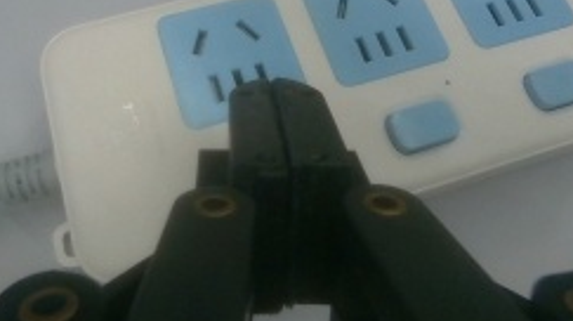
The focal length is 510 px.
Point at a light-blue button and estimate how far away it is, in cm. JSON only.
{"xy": [423, 126], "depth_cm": 13.3}
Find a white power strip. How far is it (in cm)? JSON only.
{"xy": [460, 41], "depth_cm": 14.5}
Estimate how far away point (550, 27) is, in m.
0.148
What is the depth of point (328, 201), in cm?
7.9
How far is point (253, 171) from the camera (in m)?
0.079
